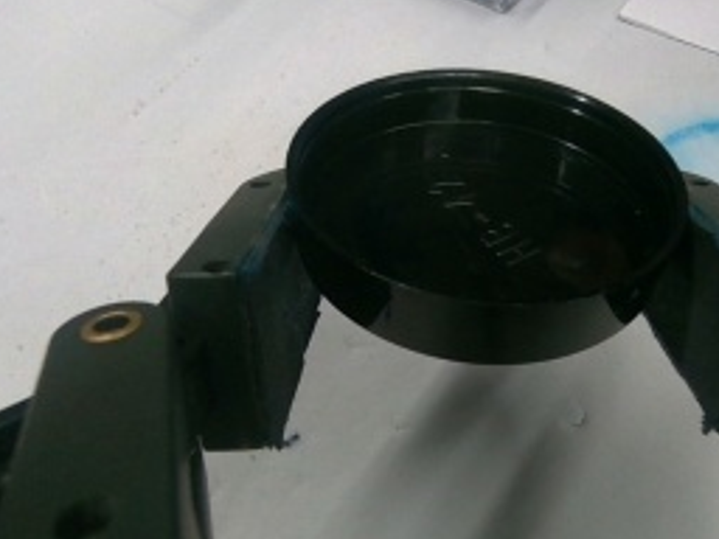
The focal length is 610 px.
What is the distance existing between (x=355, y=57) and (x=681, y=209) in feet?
0.428

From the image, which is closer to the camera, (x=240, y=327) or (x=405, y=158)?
(x=240, y=327)

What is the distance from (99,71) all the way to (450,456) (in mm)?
159

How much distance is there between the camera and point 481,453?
0.123 meters

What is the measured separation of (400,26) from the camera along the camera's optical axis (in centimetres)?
18.5

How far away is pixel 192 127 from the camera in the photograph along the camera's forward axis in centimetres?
18.1

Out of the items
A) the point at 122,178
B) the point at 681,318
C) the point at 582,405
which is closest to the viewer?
the point at 681,318

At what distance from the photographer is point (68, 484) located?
1.99 inches

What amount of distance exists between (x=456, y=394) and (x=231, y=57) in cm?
12.6

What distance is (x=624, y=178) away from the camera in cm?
8.4

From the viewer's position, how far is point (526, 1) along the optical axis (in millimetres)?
180

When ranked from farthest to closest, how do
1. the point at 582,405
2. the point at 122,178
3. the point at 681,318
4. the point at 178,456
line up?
the point at 122,178, the point at 582,405, the point at 681,318, the point at 178,456

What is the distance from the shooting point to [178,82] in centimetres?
19.1

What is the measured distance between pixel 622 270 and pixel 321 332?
80 millimetres

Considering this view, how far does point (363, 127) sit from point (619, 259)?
41 mm

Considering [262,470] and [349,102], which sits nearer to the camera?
[349,102]

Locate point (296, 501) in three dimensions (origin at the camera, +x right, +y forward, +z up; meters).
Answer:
(-0.012, 0.127, -0.047)

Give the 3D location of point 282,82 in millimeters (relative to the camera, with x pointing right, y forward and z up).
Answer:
(-22, 183, 55)

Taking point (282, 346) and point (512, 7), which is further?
point (512, 7)

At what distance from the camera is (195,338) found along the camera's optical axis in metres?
0.069

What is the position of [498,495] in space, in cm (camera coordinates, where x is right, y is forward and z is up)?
(2.8, 11.9, -4.5)

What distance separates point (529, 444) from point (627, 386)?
2.4 centimetres

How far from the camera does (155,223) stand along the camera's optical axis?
0.167 m
